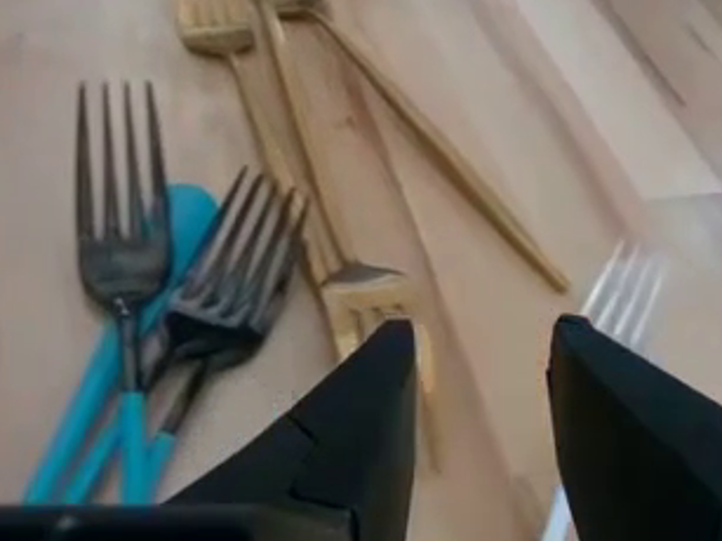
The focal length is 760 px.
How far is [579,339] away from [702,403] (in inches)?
0.84

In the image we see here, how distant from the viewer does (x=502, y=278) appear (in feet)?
0.806

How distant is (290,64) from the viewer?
0.292 meters

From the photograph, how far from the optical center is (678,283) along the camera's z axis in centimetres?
25.7

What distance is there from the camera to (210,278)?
222 mm

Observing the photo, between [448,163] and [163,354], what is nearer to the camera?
[163,354]

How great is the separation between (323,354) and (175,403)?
0.140 ft

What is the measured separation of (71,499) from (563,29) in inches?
11.07

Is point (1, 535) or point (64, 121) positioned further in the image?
point (64, 121)

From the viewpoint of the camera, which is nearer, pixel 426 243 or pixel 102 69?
pixel 426 243

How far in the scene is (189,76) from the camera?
0.281 metres

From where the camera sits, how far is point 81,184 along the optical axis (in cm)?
23.8

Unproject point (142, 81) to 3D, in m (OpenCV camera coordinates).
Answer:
(-0.078, -0.068, 0.275)

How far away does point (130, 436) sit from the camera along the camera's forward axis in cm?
18.7

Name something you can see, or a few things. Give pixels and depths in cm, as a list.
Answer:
- silver fork (617, 292): 25.0 cm

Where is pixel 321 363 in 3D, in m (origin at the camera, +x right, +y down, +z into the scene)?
(-0.011, 0.025, 0.216)

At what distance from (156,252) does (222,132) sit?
61 millimetres

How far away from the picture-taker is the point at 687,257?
0.266m
